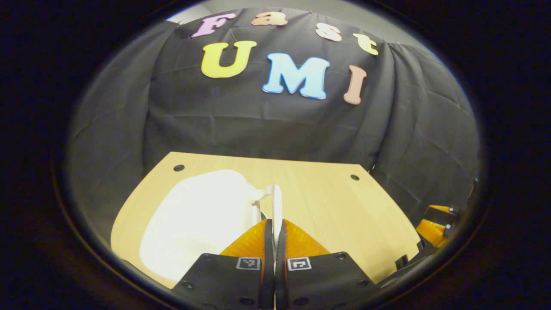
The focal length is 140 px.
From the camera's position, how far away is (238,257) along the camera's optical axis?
0.224 feet

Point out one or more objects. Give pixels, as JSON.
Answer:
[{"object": "lid handle", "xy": [277, 206]}]

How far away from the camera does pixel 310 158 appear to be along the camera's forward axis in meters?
1.02

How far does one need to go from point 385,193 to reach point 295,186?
59.2 cm

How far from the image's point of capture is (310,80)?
0.79 meters

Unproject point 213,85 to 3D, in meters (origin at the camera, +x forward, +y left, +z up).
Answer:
(0.780, 0.441, 0.589)

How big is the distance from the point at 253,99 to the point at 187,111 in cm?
52.4

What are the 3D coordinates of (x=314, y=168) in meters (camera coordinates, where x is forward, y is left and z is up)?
(0.818, -0.234, -0.065)

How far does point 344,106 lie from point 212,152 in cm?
106.3

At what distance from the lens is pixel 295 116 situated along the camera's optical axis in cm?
90.0

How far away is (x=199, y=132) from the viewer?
2.988ft

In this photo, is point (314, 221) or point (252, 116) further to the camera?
point (252, 116)

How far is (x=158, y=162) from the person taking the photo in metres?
0.98

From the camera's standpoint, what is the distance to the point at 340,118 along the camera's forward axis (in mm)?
891

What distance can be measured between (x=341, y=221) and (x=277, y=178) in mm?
382

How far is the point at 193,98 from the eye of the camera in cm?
80.1

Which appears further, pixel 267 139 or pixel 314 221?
pixel 267 139
